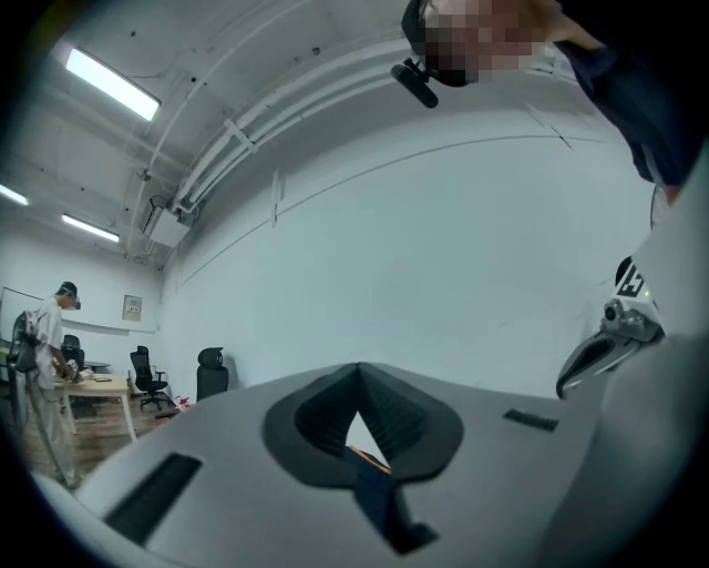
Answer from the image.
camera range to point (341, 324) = 84.3 centimetres.
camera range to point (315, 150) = 128.8 centimetres.
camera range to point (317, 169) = 120.1 centimetres.
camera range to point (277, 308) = 103.0 centimetres.
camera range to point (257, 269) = 119.4 centimetres.
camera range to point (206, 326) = 138.5 centimetres.
